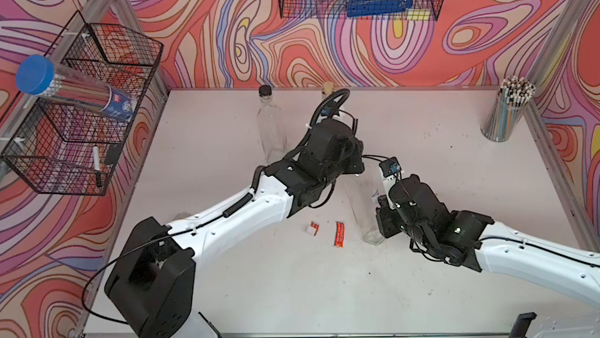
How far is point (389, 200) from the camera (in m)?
0.636
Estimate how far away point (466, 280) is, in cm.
85.9
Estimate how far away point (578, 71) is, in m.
1.041
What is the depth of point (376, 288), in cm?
85.1
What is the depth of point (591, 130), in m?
0.975
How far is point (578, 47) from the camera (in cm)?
104.3
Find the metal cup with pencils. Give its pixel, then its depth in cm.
(513, 94), 97.0 cm
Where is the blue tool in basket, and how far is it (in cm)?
(383, 3), 82.8 cm
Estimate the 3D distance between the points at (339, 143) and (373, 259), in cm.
38.8
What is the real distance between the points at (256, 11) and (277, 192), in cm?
65.5
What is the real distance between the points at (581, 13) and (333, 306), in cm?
97.4
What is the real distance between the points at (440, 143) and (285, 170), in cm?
64.6
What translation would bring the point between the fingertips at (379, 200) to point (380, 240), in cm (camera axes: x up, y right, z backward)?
-10.3, 0.8, -4.5
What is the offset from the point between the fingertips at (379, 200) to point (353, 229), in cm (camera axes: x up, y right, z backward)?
-8.8, -5.3, -9.1
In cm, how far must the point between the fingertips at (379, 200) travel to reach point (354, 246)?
14.8
